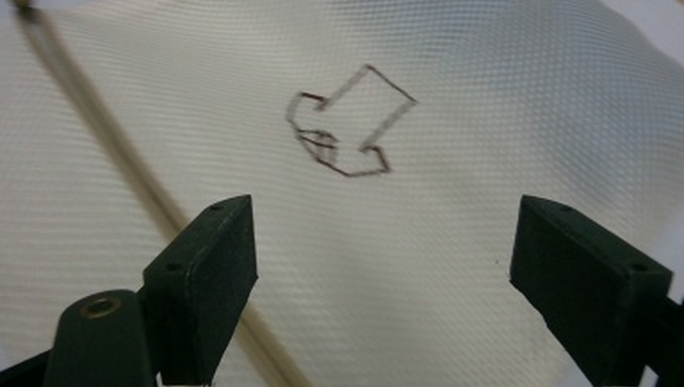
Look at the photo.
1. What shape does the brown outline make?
Arrow
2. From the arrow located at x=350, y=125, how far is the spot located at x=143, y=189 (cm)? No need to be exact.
about 10 cm
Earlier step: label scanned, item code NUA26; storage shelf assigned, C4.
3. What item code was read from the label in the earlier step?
NUA26
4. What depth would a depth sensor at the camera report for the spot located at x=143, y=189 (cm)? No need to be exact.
about 17 cm
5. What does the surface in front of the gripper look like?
White, mesh-textured material
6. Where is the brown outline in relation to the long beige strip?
The brown outline is to the right of the long beige strip.
